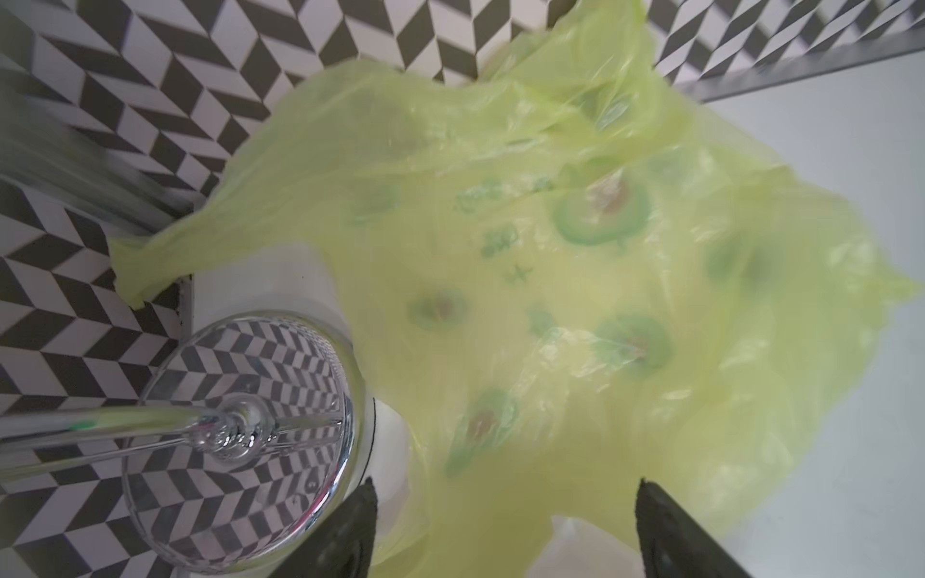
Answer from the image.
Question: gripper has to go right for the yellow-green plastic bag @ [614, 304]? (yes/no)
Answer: Yes

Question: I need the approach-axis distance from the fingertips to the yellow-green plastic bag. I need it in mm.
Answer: 137 millimetres

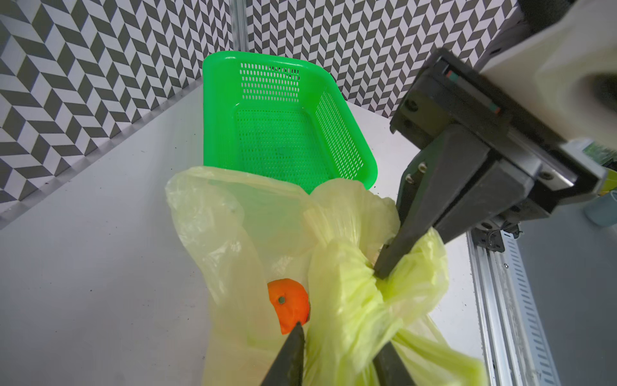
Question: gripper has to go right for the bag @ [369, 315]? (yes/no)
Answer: Yes

